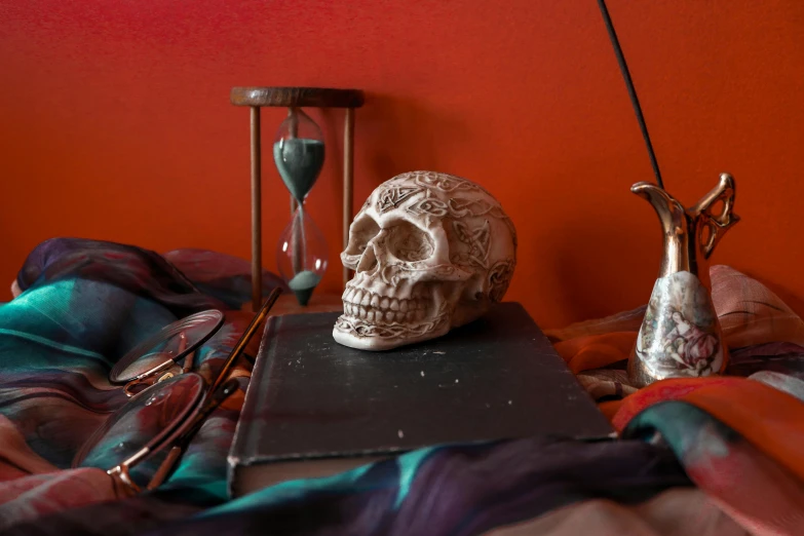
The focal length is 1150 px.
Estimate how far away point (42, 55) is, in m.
0.701
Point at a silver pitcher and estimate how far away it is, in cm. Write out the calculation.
Position in the image: (684, 289)
Opposite edges: (672, 377), (721, 174)
Size in pixels = sqrt((721 - 672)**2 + (377 - 174)**2) = 209 px
Actual size ~ 9.2 cm
Depth = focal length * actual size / size in pixels = 1150 * 9.2 / 209 = 50.6 cm
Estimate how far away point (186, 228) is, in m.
0.731
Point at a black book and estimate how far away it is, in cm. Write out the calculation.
Position in the image: (397, 395)
Opposite edges: (240, 417), (573, 377)
Size in pixels = sqrt((573 - 240)**2 + (417 - 377)**2) = 335 px
Actual size ~ 13.7 cm
Depth = focal length * actual size / size in pixels = 1150 * 13.7 / 335 = 47.0 cm
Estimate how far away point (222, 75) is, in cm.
69.7
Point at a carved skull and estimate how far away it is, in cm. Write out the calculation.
Position in the image: (423, 260)
Opposite edges: (339, 342), (489, 194)
Size in pixels = sqrt((489 - 339)**2 + (342 - 194)**2) = 211 px
Actual size ~ 9.7 cm
Depth = focal length * actual size / size in pixels = 1150 * 9.7 / 211 = 52.9 cm
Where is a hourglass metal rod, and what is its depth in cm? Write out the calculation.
Position in the image: (257, 211)
Opposite edges: (255, 106), (257, 305)
Size in pixels = sqrt((257 - 255)**2 + (305 - 106)**2) = 199 px
Actual size ~ 11.7 cm
Depth = focal length * actual size / size in pixels = 1150 * 11.7 / 199 = 67.6 cm
